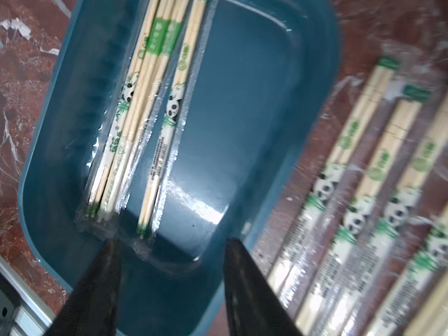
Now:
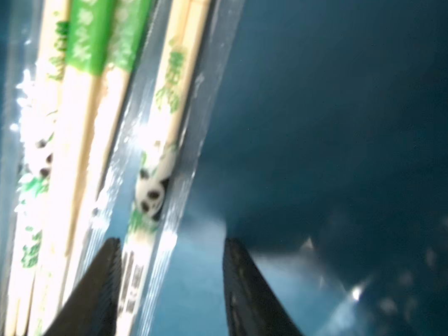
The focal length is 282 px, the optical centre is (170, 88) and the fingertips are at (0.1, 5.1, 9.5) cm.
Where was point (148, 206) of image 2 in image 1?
[171, 113]
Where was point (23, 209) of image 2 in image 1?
[116, 117]
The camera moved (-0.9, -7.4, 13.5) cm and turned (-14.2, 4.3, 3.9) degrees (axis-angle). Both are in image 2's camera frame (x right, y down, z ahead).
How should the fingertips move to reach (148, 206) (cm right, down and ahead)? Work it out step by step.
Match in image 1: (171, 113)
Lens distortion: small
Corrected for the turn = (171, 113) rotated by (14.2, -4.3, -3.9) degrees = (149, 43)
Parallax in y = 43 − 206 = -163 px
Pixels from centre = 43 − 88 = -45 px
Depth = (focal length × move down − pixels from centre × move ahead) ÷ parallax = (282 × (-7.4) − (-45) × 13.5) ÷ (-163) = (-2086.8 − (-607.5)) ÷ (-163) = -1479.3 ÷ (-163) = 9.1 cm
Right of the camera ≈ -0.7 cm
Down from the camera ≈ 3.6 cm
From the fingertips = (right, down, depth) − fingertips = (-0.7, 3.6, 9.1) − (0.1, 5.1, 9.5) = (-0.8, -1.5, -0.4) cm
Between the fingers? maybe
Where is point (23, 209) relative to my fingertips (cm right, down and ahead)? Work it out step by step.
Match in image 1: (116, 117)
Lens distortion: small
Corrected for the turn = (116, 117) rotated by (14.2, -4.3, -3.9) degrees = (93, 51)
Parallax in y = 51 − 209 = -158 px
Pixels from centre = 51 − 88 = -37 px
Depth = (focal length × move down − pixels from centre × move ahead) ÷ parallax = (282 × (-7.4) − (-37) × 13.5) ÷ (-158) = (-2086.8 − (-499.5)) ÷ (-158) = -1587.3 ÷ (-158) = 10.0 cm
Right of the camera ≈ -5.2 cm
Down from the camera ≈ 4.0 cm
From the fingertips = (right, down, depth) − fingertips = (-5.2, 4.0, 10.0) − (0.1, 5.1, 9.5) = (-5.3, -1.1, 0.5) cm
Between the fingers? no
